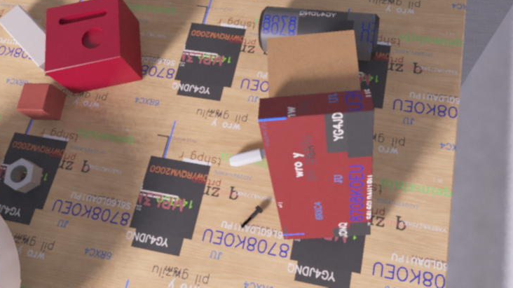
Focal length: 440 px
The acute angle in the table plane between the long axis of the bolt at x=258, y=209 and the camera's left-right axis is 43°.
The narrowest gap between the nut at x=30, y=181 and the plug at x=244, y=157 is 22.5 cm.
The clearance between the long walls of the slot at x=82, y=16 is 1.1 cm.
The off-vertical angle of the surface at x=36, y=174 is 0°.
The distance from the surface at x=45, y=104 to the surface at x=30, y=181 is 8.9 cm.
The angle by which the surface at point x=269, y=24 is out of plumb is 70°.
